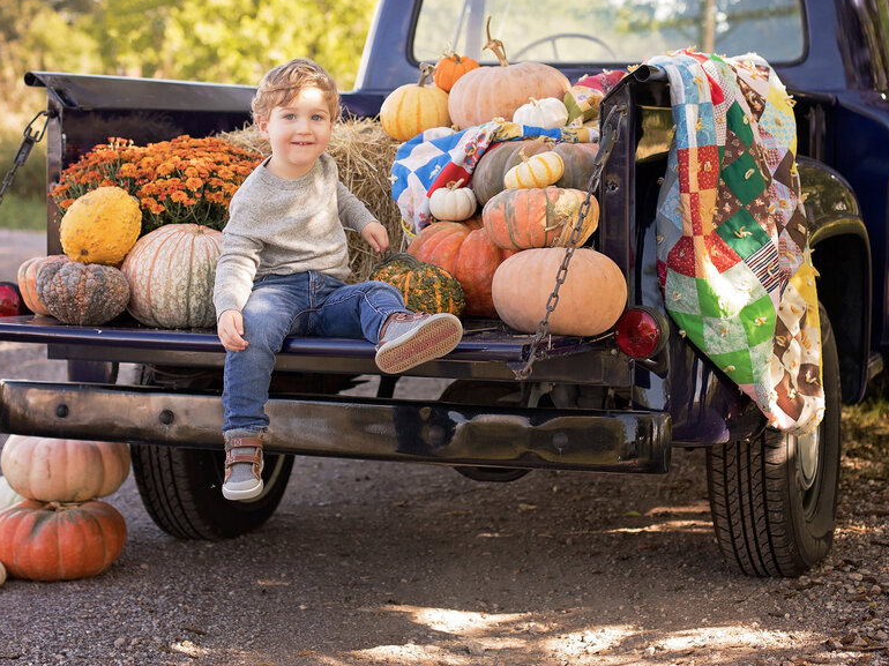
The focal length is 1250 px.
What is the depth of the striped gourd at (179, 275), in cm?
346.5
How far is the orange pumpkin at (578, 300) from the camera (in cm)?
295.1
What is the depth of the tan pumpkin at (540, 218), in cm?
318.8
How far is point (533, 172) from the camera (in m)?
3.346
